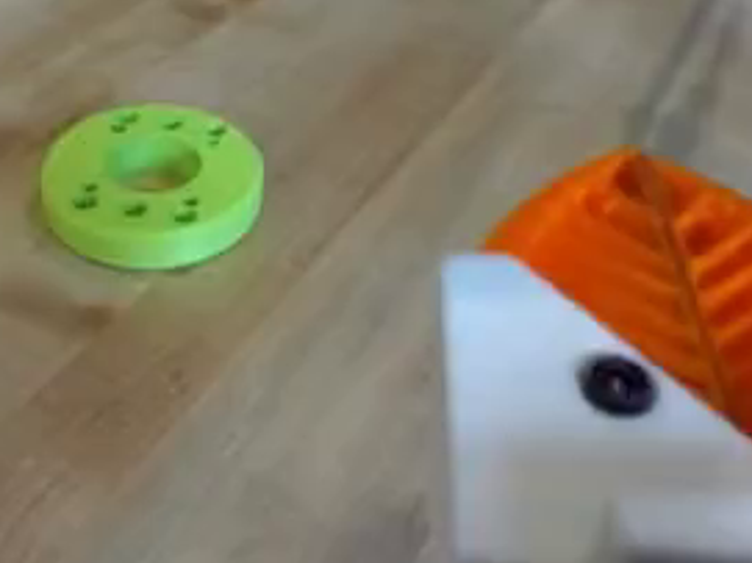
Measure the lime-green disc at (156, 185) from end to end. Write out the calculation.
Real size ≈ 8.6 cm
Edges: (40, 185), (262, 185)
Size in the image = 262 − 40 = 222 px
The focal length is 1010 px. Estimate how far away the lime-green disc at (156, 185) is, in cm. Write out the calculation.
Distance from the camera = focal length × real size / size in the image = 1010 × 8.6 / 222 = 39.1 cm
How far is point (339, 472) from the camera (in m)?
0.329
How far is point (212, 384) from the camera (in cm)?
35.1
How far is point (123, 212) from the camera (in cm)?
38.8
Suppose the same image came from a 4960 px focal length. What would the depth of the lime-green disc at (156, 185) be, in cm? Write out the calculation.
Distance from the camera = focal length × real size / size in the image = 4960 × 8.6 / 222 = 192.1 cm
